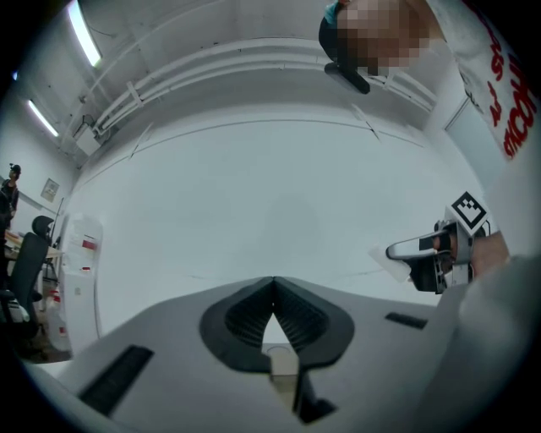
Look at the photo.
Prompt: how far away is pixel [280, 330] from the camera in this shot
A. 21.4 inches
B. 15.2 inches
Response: B.

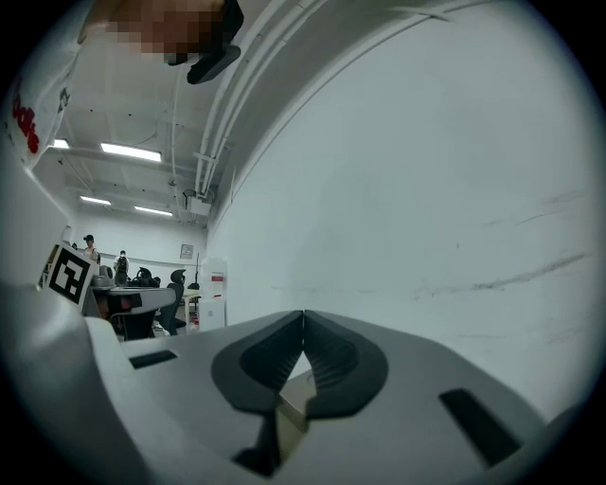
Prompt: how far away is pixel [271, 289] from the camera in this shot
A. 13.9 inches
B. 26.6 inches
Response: B.

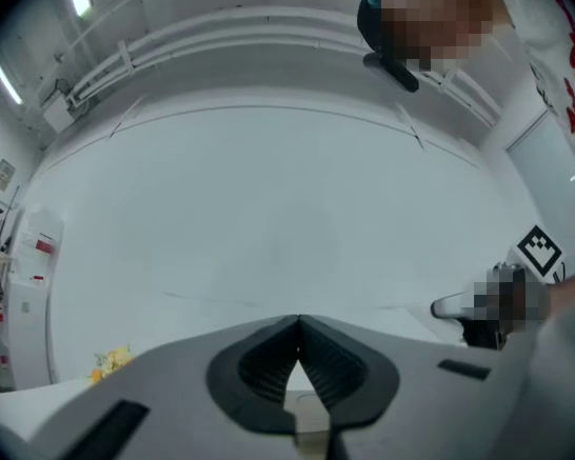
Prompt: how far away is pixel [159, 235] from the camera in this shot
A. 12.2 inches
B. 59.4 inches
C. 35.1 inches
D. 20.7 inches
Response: D.

